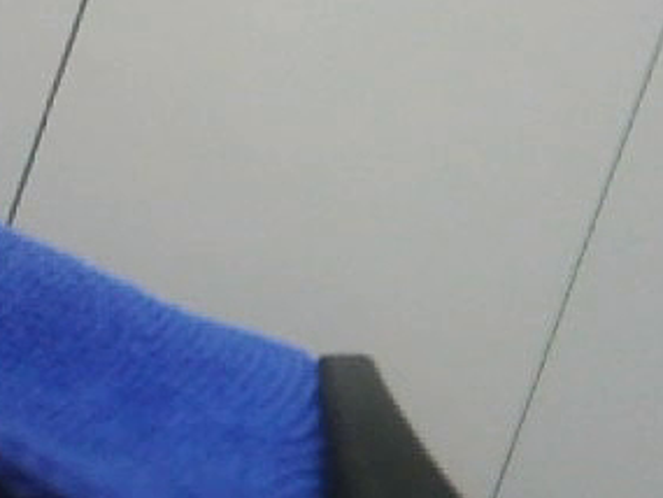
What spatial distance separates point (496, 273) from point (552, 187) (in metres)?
0.083

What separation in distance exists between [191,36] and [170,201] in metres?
0.135

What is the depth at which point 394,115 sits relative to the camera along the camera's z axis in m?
0.931

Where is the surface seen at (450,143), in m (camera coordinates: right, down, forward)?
(0.096, -0.085, 0.936)

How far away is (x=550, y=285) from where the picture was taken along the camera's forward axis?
3.143 feet

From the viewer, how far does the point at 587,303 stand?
964mm

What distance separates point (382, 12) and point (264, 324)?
0.887ft

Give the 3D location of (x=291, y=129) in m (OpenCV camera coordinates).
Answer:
(-0.032, -0.097, 0.932)

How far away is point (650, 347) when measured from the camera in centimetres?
97.0

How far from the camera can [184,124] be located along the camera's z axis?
93.0 cm

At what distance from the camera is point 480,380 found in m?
0.969

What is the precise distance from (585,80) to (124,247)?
395 mm

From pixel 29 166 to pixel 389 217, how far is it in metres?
0.295

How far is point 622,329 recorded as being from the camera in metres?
0.967

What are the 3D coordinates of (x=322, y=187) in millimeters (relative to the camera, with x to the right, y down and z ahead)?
(-8, -50, 940)

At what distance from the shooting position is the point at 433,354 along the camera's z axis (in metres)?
0.965

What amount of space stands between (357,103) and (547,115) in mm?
154

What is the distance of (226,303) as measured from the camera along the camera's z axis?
3.126 ft
